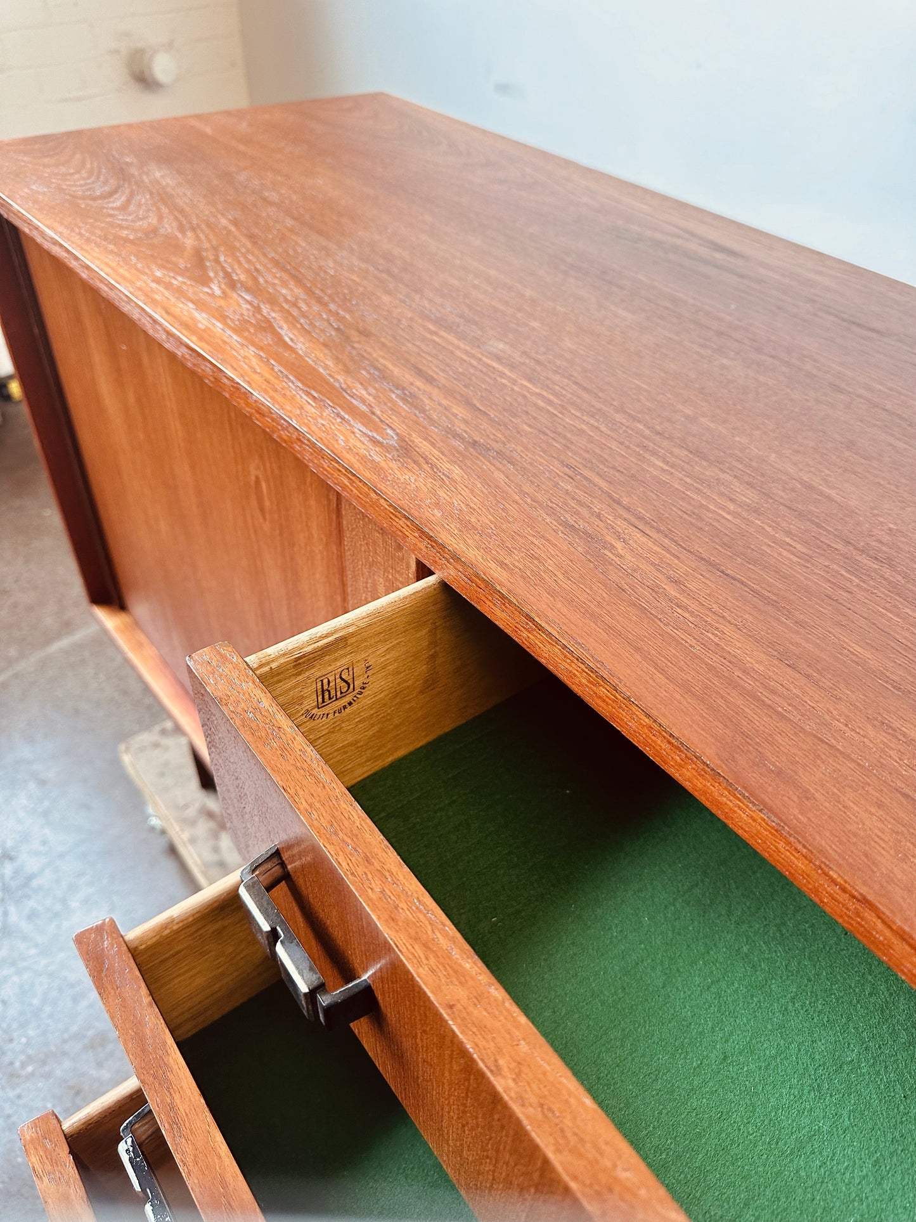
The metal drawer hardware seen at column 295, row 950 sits 618 mm from the camera.
